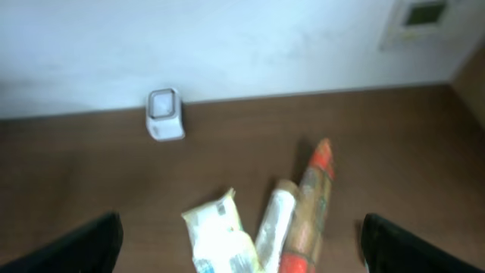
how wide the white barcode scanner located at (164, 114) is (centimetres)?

Probably around 10 centimetres.

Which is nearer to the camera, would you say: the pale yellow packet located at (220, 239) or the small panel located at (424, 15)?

It looks like the pale yellow packet is nearer.

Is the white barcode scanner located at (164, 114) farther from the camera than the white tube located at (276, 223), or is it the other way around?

The white barcode scanner, by depth.

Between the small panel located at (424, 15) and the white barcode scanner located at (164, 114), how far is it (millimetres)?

I get 670 millimetres.

